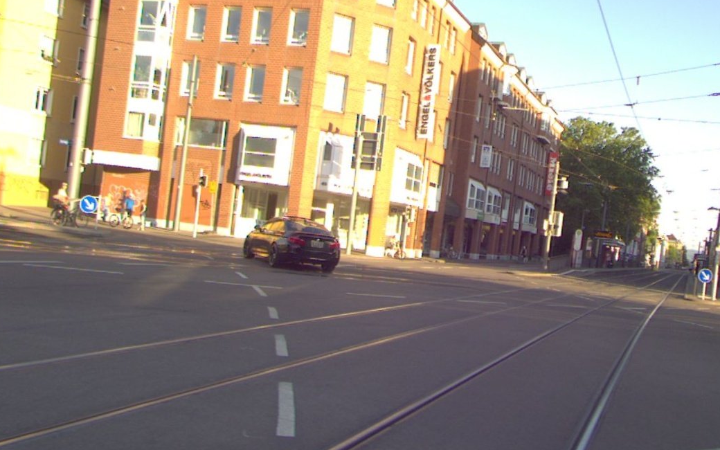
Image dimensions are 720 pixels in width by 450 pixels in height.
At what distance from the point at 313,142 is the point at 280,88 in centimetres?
364

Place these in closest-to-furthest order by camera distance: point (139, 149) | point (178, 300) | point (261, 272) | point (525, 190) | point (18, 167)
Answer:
point (178, 300) < point (261, 272) < point (139, 149) < point (18, 167) < point (525, 190)

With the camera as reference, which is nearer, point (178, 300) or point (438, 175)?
point (178, 300)

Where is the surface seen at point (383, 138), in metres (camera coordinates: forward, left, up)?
(37.22, -1.32, 4.52)

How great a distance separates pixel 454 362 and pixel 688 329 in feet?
32.5

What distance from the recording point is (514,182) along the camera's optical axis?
6742 centimetres

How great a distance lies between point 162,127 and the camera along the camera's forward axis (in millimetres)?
43106

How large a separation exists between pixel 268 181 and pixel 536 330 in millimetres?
28936

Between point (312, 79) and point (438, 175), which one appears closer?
point (312, 79)

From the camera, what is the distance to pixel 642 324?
52.1 feet

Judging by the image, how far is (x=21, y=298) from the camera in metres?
9.35

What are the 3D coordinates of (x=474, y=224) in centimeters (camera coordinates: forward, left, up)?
(5851, -1003, 2)

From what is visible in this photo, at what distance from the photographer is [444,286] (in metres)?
19.8

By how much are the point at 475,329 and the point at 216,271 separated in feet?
24.4

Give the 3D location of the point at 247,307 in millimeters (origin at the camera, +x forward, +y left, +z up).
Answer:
(10937, 1716, -1244)

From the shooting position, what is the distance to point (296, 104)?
40.0 m

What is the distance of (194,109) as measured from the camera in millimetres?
42249

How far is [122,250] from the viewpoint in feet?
64.0

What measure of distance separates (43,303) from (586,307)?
14.1 meters

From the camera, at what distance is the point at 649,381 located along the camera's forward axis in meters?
8.20

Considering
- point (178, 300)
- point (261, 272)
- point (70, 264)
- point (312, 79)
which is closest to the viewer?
point (178, 300)

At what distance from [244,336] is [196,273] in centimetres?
732
